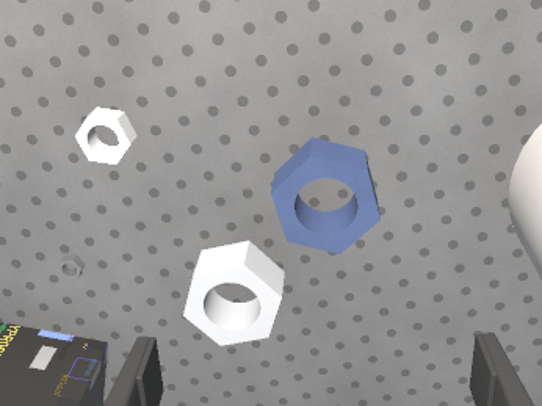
At what distance from the camera does the nut at (318,221) appear?
A) 56.9 centimetres
B) 12.1 centimetres
C) 26.3 centimetres
C
Work out how far the spot at pixel (149,322) is from the camera's viewpoint.
A) 17.4 centimetres
B) 53.6 centimetres
C) 94.2 centimetres
D) 30.5 centimetres
D
Work out how far the spot at pixel (88,246) is from the camera's viewpoint.
A) 28.9 centimetres
B) 16.6 centimetres
A
Give me the range from the camera to the spot at pixel (132,14).
A) 24.2 centimetres
B) 2.9 centimetres
C) 11.9 centimetres
D) 5.9 centimetres
A
Nearer to camera: the spot at pixel (517,65), or the spot at pixel (21,168)?
A) the spot at pixel (21,168)
B) the spot at pixel (517,65)
B
depth of the spot at pixel (86,268)
A) 12.2 centimetres
B) 45.7 centimetres
C) 19.0 centimetres
D) 29.5 centimetres
D
Quick one: depth of the spot at pixel (445,113)?
A) 24.9 centimetres
B) 42.6 centimetres
C) 72.8 centimetres
D) 14.5 centimetres
A
